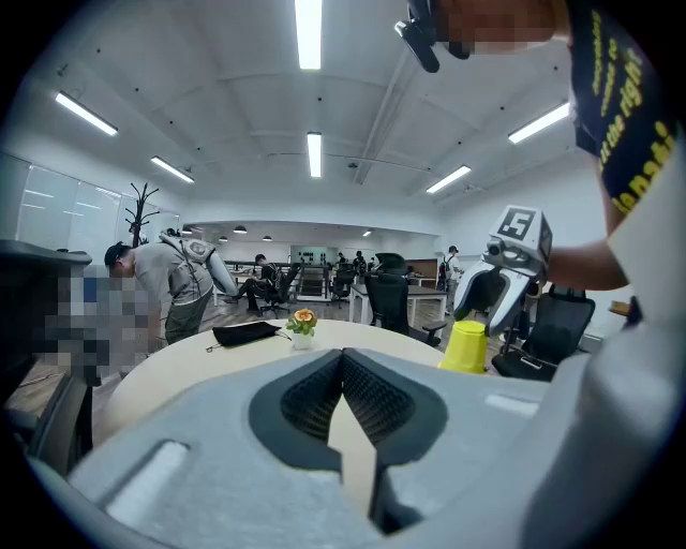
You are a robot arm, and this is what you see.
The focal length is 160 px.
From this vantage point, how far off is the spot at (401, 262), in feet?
3.7

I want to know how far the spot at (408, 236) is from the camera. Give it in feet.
17.7

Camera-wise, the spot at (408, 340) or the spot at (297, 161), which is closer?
spot at (408, 340)

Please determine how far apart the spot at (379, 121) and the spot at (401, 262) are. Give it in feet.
8.9

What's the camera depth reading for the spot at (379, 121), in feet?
7.1

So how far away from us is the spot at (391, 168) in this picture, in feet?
11.6

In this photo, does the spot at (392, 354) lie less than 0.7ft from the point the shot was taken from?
No.

